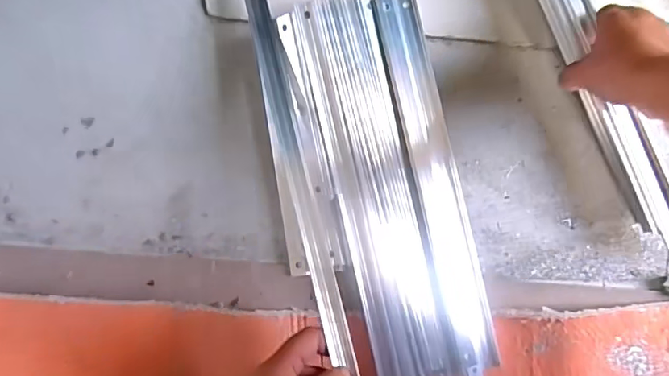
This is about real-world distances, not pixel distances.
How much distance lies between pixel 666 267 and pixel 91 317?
20.62 inches

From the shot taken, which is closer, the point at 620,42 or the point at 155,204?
the point at 620,42

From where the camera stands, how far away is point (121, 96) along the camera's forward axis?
48.6 centimetres

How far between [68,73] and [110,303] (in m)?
0.212

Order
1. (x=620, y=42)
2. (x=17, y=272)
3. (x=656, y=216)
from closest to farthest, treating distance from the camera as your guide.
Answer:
(x=620, y=42) → (x=656, y=216) → (x=17, y=272)

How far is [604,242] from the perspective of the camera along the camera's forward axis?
18.44 inches

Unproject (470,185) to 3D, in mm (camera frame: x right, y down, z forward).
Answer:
(127, -2, 469)

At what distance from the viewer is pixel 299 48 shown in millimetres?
435

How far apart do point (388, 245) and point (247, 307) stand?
0.143 metres

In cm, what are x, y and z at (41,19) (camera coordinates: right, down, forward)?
(-26.2, -15.1, 47.9)

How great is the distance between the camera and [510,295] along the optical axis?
46.9 centimetres

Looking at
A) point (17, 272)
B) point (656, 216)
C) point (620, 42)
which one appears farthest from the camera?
point (17, 272)

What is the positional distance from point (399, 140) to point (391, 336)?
6.88 inches

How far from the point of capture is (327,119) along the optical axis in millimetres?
437

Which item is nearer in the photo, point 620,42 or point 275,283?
point 620,42

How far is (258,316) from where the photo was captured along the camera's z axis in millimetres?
464

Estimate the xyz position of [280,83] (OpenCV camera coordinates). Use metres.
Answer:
(-0.046, -0.090, 0.443)

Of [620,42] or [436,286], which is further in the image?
[436,286]

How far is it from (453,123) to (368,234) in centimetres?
12.9

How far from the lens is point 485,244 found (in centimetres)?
47.1

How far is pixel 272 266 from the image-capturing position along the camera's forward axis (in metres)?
0.478

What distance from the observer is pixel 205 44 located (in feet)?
1.575

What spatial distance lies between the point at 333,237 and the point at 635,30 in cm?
28.7
